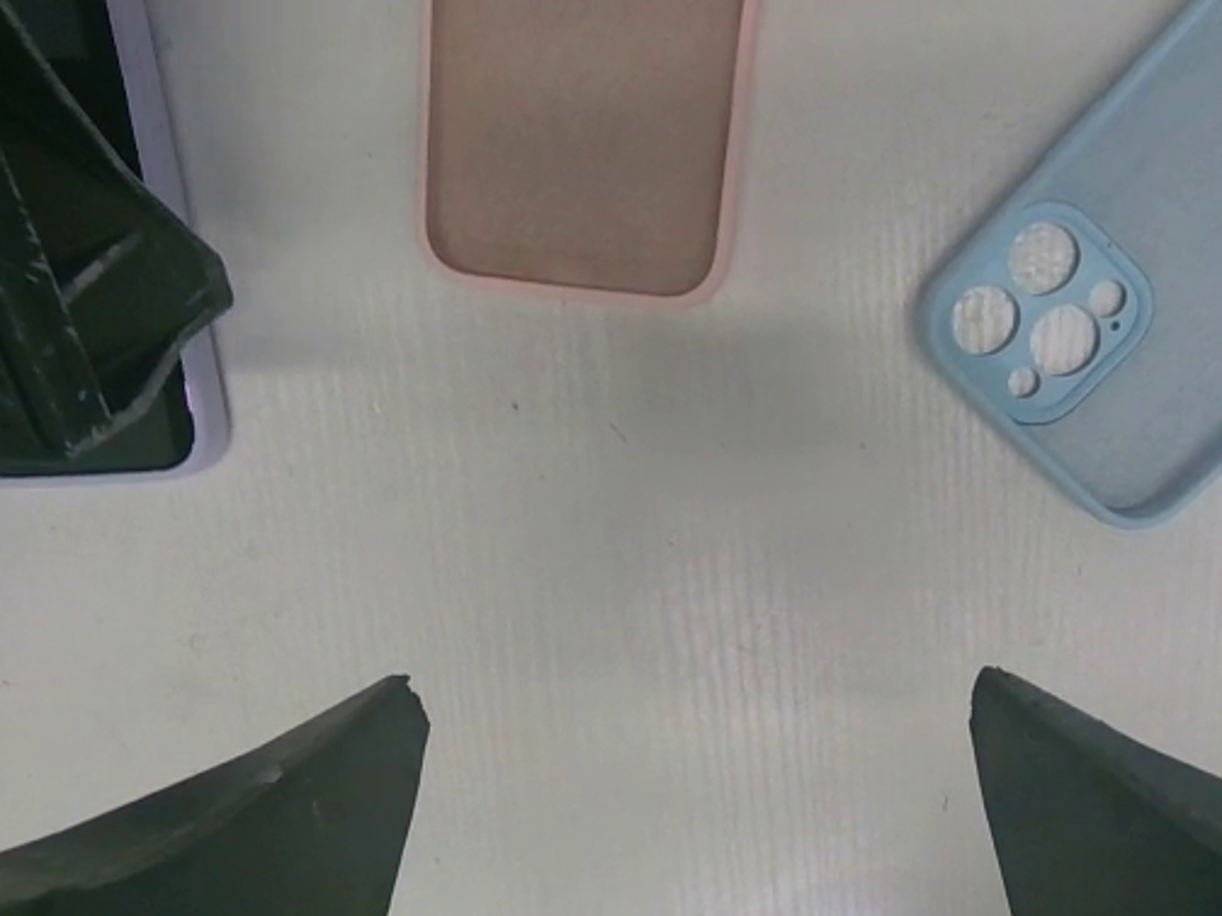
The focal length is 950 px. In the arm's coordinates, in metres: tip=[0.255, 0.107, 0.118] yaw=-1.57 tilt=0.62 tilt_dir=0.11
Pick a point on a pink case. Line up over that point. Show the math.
Pink case: at (581, 105)
Spot straight below the gripper: (733, 543)
Offset right in the image ≈ -0.036 m
Offset up in the image ≈ 0.106 m
Image right, in the arm's axes = (cos(yaw), sin(yaw)) = (cos(-1.57), sin(-1.57)) = (0.001, -1.000)
Image up, in the arm's axes = (-sin(yaw), cos(yaw)) = (1.000, 0.001)
Move = offset right × image right + offset up × image up = -0.036 × (0.001, -1.000) + 0.106 × (1.000, 0.001) = (0.106, 0.036) m
New position = tip + move = (0.255, 0.107) + (0.106, 0.036) = (0.361, 0.143) m
Length of the move = √(0.106² + 0.036²) = 0.112 m
Lined up before moving (within 0.02 m)? 0.112 ≥ 0.02, so no
